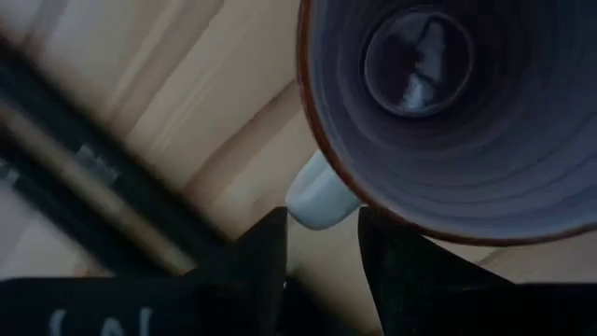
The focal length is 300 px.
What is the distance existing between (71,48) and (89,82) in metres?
0.02

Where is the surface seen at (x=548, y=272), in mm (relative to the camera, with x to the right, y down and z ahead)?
(143, 58, 172)

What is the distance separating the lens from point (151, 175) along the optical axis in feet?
0.64

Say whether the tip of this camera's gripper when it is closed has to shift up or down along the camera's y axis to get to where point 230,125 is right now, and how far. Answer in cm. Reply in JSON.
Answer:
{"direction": "up", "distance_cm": 4.6}

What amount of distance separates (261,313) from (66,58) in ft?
0.66

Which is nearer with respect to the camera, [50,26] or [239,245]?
[239,245]

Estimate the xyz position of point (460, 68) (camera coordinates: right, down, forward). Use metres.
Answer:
(0.074, -0.047, 0.139)

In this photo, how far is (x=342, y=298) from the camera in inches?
7.92

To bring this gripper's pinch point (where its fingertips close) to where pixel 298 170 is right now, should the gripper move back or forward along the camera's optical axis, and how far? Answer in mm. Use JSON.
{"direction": "forward", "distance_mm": 69}

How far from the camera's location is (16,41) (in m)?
0.18

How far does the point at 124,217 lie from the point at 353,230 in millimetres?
154

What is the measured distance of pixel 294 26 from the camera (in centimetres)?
15.4

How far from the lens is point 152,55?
0.17 m

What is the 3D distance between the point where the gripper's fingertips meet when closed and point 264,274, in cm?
4.8

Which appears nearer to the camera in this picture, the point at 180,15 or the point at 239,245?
the point at 239,245

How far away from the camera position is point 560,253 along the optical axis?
0.549ft

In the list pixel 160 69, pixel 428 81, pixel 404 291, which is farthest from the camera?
pixel 160 69

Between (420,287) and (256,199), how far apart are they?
0.446 feet

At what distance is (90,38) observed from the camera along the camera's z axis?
0.569 feet

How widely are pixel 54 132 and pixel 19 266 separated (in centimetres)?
12.4

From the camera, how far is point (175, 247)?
191 millimetres

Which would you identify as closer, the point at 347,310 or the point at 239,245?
the point at 239,245

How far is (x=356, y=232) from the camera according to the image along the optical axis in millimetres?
185

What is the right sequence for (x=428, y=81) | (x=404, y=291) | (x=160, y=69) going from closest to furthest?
(x=404, y=291) → (x=428, y=81) → (x=160, y=69)

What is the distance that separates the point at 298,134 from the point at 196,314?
14.3 cm

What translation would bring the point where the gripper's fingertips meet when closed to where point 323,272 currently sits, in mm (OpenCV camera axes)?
(5, 47, 88)

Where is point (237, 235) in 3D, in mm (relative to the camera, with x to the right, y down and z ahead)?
(-42, 43, 200)
